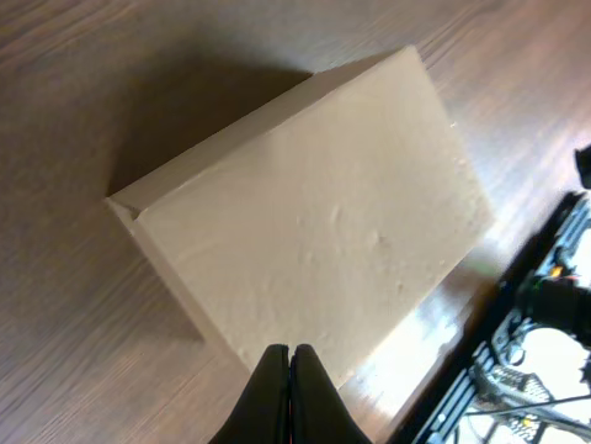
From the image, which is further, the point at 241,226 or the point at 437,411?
the point at 437,411

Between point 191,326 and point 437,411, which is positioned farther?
point 437,411

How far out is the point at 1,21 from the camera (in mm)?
217

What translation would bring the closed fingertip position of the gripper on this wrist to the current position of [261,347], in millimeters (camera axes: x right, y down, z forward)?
(-16, 27, 101)

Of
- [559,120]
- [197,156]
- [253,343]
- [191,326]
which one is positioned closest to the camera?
[253,343]

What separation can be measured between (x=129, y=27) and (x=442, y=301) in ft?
1.352

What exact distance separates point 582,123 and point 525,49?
0.651 ft

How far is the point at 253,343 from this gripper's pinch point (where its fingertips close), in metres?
0.104

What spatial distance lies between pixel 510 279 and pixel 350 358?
1.378 feet

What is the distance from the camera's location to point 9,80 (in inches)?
8.73

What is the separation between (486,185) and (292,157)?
361 mm

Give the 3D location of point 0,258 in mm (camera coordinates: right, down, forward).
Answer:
(-171, 21, 231)

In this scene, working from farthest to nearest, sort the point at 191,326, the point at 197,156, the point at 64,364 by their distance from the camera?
the point at 191,326 → the point at 64,364 → the point at 197,156

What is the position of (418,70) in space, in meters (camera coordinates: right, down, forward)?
(0.077, -0.095, 0.251)

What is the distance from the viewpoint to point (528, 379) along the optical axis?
1.728ft

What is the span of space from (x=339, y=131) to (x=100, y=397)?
0.777 ft

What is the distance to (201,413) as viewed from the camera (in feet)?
1.032

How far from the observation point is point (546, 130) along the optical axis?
54.3cm

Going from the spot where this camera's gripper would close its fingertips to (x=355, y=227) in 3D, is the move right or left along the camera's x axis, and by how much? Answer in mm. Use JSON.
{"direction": "right", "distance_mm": 34}

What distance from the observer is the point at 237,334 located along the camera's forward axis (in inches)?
7.55

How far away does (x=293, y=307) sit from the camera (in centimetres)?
20.5

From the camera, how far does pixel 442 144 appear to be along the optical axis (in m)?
0.258

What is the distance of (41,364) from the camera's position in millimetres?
249

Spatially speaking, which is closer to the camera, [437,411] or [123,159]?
[123,159]

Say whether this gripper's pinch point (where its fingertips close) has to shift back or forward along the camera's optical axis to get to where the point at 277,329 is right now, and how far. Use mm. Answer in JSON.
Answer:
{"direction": "forward", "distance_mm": 105}

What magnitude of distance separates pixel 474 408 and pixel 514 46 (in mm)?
454

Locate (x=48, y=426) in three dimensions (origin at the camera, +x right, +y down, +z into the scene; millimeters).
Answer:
(-159, 132, 256)
